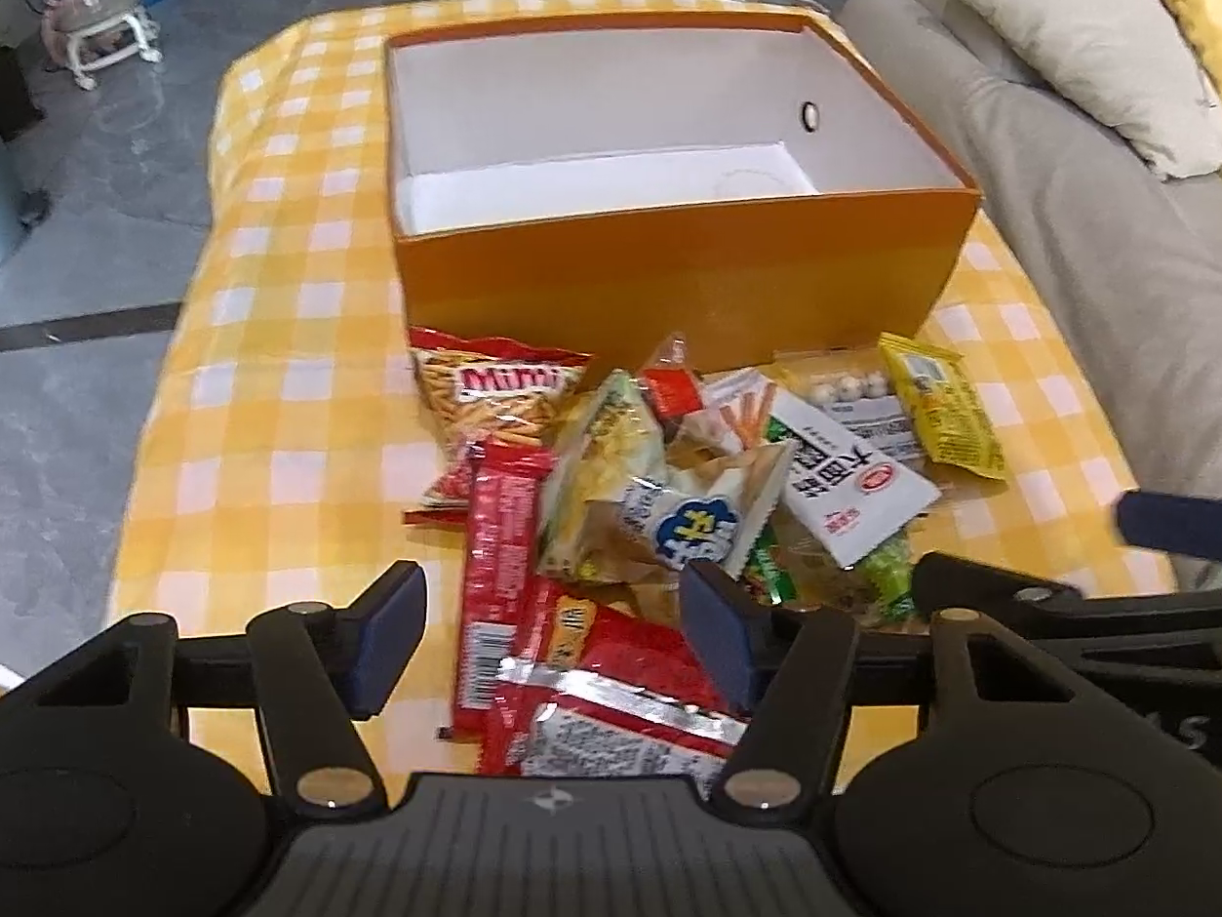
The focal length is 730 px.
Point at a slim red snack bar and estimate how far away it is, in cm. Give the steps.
Pixel: (501, 518)
Edge pixels: (462, 736), (517, 445)
Size in pixels = sqrt((517 - 462)**2 + (736 - 445)**2) = 296 px
Real size ~ 12.0 cm
Depth = focal length * real size / size in pixels = 730 * 12.0 / 296 = 29.6 cm
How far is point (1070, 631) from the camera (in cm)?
11.2
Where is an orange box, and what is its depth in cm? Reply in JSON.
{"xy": [605, 183], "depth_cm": 49.0}
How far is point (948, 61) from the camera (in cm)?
73.6
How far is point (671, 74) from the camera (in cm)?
46.4
